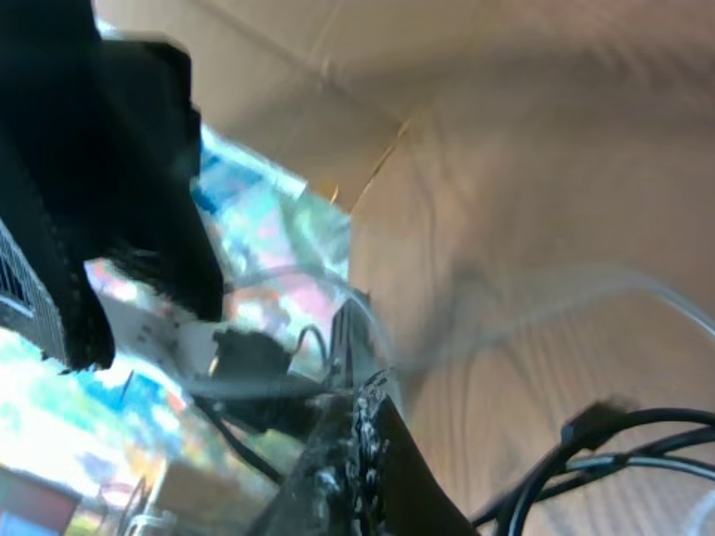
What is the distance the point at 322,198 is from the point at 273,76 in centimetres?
26.3

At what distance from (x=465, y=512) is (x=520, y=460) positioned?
5.6 centimetres

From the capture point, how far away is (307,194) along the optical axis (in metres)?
1.01

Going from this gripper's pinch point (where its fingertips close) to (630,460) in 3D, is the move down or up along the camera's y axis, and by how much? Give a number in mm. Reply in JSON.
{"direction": "down", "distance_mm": 60}

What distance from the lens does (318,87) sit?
0.88 m

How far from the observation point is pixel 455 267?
0.49m

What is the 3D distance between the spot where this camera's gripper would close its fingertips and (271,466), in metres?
0.42

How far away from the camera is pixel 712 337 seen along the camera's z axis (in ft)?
0.76

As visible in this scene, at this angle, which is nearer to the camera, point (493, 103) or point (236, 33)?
point (493, 103)

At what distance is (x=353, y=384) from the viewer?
53.0 centimetres

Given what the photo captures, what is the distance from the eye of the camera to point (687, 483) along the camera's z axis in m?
0.21

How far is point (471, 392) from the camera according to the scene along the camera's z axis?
375 mm

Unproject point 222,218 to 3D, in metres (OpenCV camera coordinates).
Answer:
(-0.294, -0.109, 1.046)

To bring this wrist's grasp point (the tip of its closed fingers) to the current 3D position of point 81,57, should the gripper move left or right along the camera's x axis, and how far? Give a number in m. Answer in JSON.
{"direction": "left", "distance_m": 0.069}

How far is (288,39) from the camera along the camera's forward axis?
83.3cm

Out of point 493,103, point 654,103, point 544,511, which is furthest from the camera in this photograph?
point 493,103

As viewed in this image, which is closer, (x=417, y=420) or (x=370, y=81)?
(x=417, y=420)

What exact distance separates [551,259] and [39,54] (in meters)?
0.34

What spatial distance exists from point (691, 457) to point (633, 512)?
0.122 ft

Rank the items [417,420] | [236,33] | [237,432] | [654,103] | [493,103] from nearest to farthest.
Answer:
[654,103] < [417,420] < [237,432] < [493,103] < [236,33]

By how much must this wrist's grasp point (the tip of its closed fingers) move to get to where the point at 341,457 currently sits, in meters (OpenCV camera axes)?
(0.000, -0.007, -0.026)

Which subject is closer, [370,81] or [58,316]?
[58,316]

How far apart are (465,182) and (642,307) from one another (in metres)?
0.32

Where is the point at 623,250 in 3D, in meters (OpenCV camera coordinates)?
(0.167, -0.011, 0.306)

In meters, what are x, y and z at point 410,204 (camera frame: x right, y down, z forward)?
(0.076, -0.092, 0.702)

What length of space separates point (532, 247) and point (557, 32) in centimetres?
29.6

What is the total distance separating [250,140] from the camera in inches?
37.07
